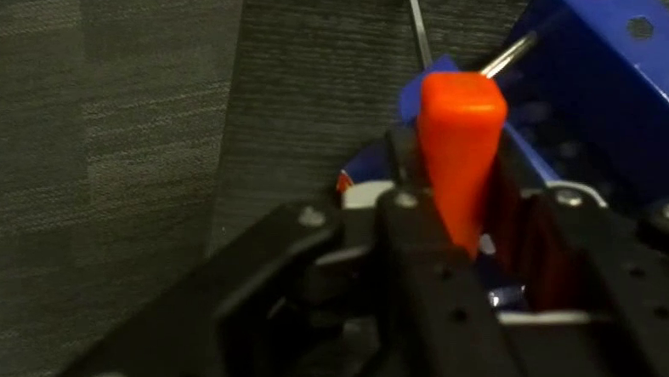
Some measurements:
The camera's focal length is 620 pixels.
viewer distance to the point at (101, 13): 1.42 m
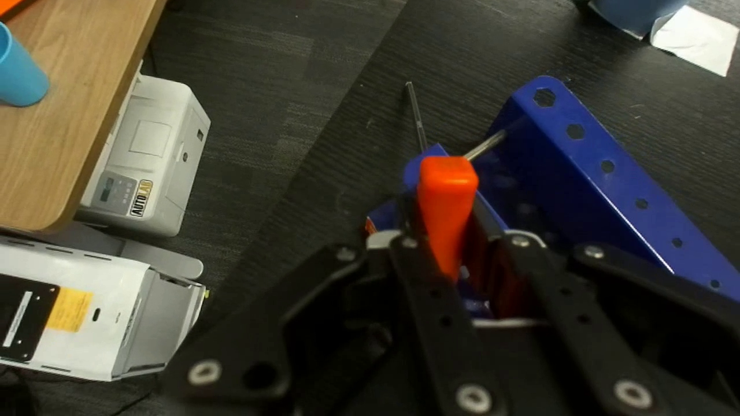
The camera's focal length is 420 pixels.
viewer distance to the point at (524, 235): 0.13 m
